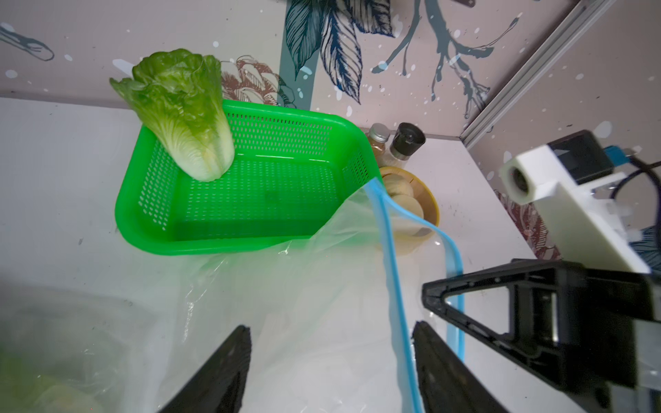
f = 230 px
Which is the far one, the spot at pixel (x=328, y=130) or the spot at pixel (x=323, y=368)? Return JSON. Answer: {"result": "spot at pixel (x=328, y=130)"}
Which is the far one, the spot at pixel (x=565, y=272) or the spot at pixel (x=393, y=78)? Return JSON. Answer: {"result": "spot at pixel (x=393, y=78)"}
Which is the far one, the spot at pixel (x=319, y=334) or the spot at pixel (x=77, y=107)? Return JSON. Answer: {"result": "spot at pixel (x=77, y=107)"}
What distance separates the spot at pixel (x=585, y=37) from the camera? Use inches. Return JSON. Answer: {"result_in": 21.5}
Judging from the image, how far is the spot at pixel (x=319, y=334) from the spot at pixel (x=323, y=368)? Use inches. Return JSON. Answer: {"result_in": 1.6}
